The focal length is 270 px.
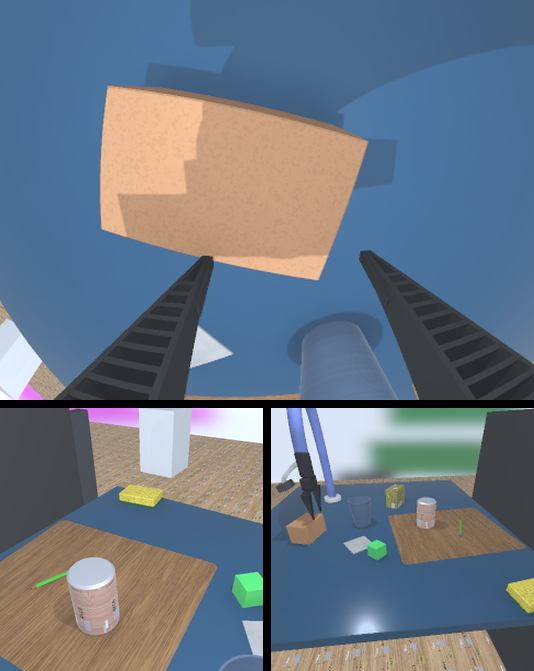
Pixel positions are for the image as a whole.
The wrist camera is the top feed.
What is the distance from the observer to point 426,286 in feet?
0.734

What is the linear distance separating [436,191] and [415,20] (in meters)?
0.134

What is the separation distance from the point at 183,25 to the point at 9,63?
7.47 inches

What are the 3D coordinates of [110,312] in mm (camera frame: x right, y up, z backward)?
(-170, -125, -241)

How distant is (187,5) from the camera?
139 mm

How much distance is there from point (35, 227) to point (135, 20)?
0.734ft

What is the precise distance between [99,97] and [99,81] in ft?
0.041

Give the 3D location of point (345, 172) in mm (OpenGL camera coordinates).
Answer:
(34, 12, -110)

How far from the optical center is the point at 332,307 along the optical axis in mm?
229

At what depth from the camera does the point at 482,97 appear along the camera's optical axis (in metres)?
0.156

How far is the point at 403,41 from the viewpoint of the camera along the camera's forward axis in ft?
0.479

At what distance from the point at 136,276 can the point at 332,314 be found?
18.6cm

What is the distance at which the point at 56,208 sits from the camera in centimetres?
19.6

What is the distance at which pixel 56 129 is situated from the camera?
16.9cm

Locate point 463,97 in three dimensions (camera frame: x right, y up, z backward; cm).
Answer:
(15.3, 7.7, -15.8)

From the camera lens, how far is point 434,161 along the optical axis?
0.178m

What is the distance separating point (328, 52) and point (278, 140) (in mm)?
92

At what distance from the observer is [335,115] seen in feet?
0.549

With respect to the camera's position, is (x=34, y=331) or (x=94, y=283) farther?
(x=34, y=331)
